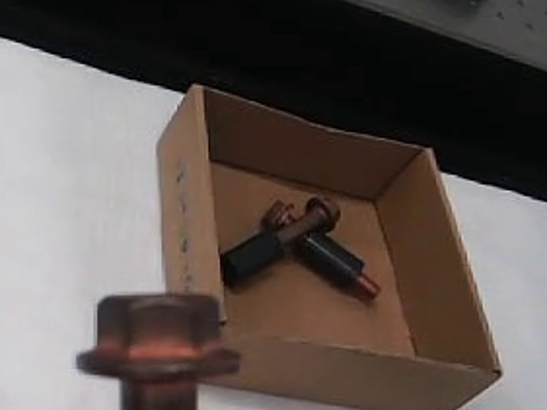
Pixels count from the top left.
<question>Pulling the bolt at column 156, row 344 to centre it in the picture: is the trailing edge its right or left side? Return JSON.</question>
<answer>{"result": "left"}</answer>
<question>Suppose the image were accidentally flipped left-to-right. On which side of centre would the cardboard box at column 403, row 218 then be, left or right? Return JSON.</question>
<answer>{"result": "left"}</answer>
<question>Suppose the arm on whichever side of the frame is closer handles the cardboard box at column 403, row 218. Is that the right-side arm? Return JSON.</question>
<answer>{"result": "yes"}</answer>
